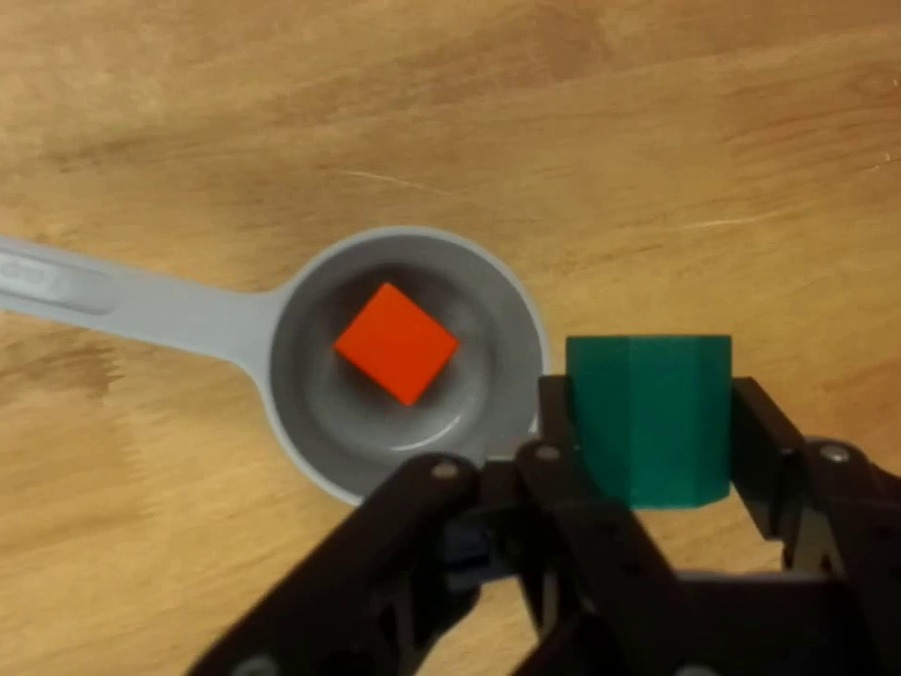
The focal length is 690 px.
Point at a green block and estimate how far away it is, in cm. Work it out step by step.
Pixel: (650, 423)
Opposite edges: (649, 336), (649, 509)
Size in the image = 509 - 336 = 173 px
Actual size ≈ 3.9 cm
Distance = focal length · actual size / size in the image = 690 · 3.9 / 173 = 15.6 cm
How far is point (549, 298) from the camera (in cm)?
28.1
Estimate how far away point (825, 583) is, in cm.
9.5
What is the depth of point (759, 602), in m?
0.091
